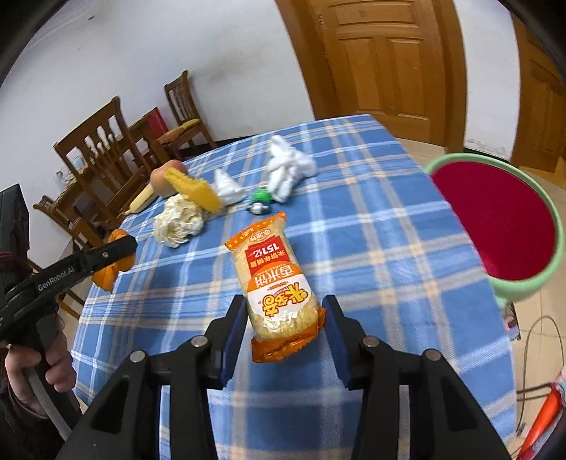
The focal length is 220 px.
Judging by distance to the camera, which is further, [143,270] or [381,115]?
[381,115]

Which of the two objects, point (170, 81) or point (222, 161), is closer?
point (222, 161)

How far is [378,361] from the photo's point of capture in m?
0.063

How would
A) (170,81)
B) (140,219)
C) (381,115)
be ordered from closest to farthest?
(140,219), (381,115), (170,81)

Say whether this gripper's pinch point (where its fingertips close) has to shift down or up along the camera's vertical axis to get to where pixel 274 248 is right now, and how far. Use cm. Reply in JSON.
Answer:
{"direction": "up", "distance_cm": 3.5}

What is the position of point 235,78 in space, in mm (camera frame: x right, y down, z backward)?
(-354, -1234, -1219)

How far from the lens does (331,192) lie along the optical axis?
0.786 ft

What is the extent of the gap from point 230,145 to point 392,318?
17.87 inches

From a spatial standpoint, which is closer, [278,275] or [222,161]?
[278,275]

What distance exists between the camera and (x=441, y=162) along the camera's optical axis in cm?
25.1

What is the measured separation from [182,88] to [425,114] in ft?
6.116

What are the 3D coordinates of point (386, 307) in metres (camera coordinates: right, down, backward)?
(0.075, 0.045, -0.143)

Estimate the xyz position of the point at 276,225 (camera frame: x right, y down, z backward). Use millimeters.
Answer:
(-5, -14, -151)

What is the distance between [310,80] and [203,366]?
57.43 inches

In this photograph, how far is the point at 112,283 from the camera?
159mm

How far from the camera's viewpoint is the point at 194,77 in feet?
4.262

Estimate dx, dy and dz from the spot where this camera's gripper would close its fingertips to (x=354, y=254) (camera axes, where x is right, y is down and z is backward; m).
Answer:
(0.060, -0.029, -0.051)

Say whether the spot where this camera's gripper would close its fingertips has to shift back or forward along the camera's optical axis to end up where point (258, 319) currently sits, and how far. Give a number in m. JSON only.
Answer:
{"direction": "back", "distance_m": 0.019}

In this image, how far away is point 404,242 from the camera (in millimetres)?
171

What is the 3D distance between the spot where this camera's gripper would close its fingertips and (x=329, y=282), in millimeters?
56

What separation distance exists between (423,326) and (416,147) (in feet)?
4.827

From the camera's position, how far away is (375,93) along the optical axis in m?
1.101

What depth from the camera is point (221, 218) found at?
10.61 inches

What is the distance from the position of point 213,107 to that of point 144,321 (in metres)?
1.889

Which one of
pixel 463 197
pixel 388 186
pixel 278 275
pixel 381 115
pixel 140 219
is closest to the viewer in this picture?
pixel 278 275

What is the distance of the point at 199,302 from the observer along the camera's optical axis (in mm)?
197

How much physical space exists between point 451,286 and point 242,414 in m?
0.186
